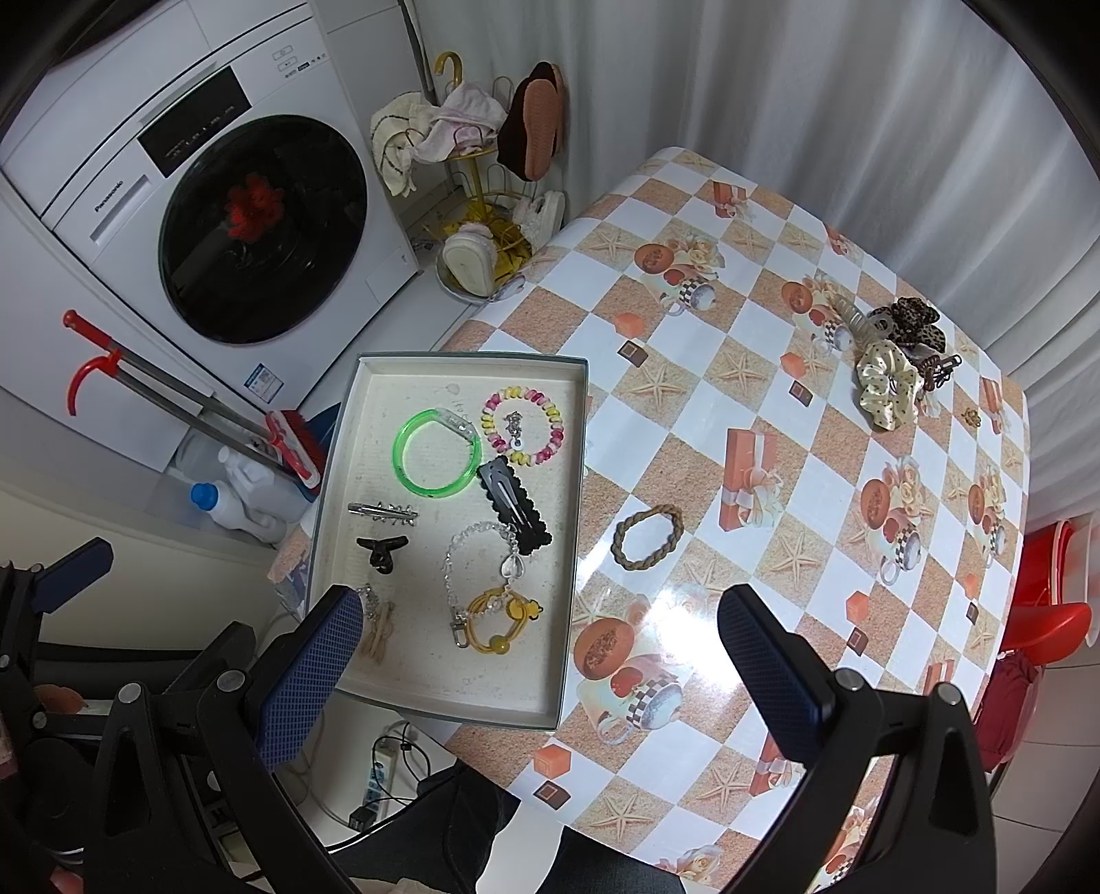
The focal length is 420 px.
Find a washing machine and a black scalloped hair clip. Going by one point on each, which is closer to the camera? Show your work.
Washing machine: pixel (284, 227), depth ≈ 62.8 cm
Black scalloped hair clip: pixel (513, 507), depth ≈ 33.1 cm
Comparison: 33.1 < 62.8
Answer: black scalloped hair clip
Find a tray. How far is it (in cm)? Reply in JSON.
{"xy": [425, 674], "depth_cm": 30.3}
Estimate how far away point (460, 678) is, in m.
0.301
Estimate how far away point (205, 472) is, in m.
0.757
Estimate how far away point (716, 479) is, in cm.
33.9
